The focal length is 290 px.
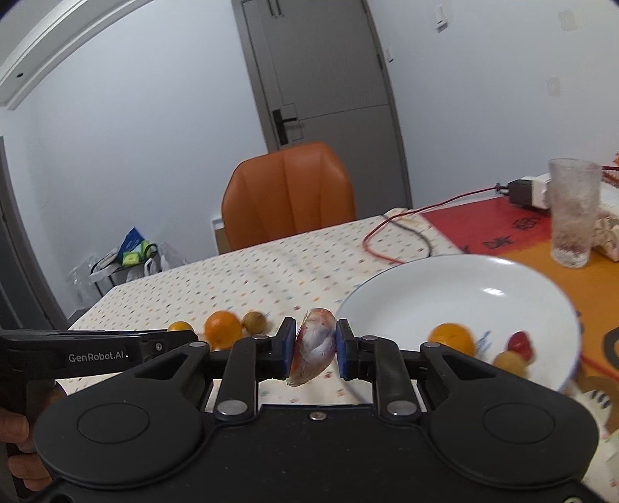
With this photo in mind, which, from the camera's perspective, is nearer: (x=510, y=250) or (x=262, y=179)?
(x=510, y=250)

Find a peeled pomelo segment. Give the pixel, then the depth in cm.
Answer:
(314, 345), 12.3 cm

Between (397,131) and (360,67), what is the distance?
509mm

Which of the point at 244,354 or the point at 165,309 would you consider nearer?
the point at 244,354

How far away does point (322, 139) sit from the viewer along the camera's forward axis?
1786mm

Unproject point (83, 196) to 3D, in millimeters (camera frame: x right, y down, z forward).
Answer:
(-1916, -483, 1744)

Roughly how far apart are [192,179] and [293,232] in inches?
45.65

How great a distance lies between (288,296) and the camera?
1.233ft

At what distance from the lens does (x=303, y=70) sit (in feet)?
5.224

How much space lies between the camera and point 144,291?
51.5 cm

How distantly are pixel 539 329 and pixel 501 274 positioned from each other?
0.078 metres

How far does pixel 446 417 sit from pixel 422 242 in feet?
1.303

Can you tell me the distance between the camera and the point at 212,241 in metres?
2.003

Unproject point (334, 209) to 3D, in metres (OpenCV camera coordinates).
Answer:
(0.054, -0.156, 0.973)

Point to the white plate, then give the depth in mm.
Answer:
[445,286], 278 mm

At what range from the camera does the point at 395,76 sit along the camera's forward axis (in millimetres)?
1513

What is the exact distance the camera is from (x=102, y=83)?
56.14 inches

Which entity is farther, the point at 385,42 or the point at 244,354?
the point at 385,42

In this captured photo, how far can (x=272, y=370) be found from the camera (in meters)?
0.095
